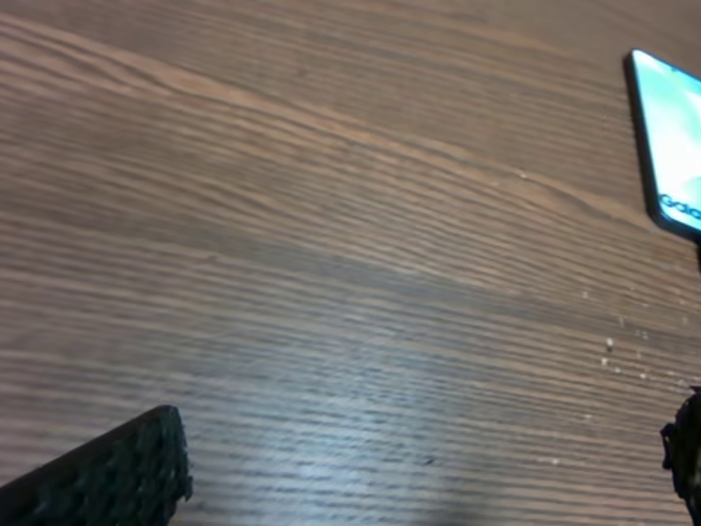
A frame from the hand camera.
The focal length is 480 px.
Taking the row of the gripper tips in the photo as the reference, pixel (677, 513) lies below it.
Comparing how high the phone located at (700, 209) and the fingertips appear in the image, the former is higher.
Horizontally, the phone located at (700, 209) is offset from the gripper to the right.
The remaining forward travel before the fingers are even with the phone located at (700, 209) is 0.18m.
